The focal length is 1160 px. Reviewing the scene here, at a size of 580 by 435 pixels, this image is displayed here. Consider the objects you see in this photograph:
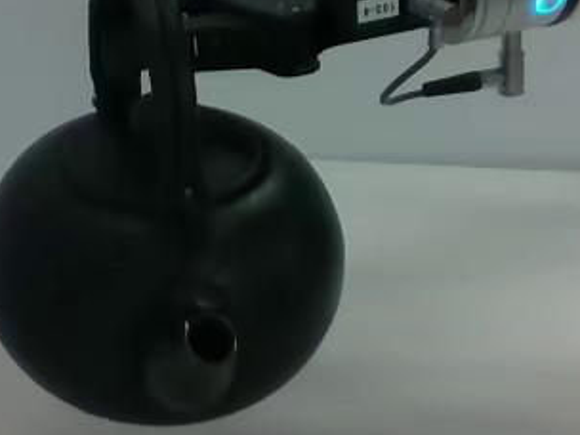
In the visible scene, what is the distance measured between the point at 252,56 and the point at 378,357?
194 millimetres

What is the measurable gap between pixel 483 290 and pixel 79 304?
334 millimetres

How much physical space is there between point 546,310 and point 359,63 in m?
0.330

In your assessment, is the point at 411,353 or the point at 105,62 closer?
the point at 105,62

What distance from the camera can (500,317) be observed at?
609 mm

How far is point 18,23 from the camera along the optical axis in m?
0.770

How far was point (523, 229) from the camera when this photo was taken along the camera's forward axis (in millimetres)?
741

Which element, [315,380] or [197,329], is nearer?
[197,329]

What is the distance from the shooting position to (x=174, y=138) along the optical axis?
0.353 meters

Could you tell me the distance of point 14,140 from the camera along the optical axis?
77.7 centimetres

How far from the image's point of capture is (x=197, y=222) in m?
0.357

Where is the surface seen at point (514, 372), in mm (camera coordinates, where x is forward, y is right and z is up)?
(547, 100, -69)

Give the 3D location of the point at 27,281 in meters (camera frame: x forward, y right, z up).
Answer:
(0.363, -0.083, -0.021)

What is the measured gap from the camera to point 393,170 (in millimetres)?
881

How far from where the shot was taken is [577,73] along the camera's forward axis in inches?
33.43

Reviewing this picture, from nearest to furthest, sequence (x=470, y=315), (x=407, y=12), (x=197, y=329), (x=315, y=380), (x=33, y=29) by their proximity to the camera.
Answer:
(x=197, y=329) → (x=407, y=12) → (x=315, y=380) → (x=470, y=315) → (x=33, y=29)

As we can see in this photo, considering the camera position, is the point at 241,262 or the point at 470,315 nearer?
the point at 241,262

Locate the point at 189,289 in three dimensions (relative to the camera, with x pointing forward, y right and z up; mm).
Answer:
(352, -30, -22)

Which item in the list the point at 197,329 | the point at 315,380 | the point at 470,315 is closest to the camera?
the point at 197,329

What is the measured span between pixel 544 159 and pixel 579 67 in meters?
0.071

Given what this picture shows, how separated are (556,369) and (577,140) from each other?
349 mm

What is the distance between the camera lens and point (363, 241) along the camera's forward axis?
730mm

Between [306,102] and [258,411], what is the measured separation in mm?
437
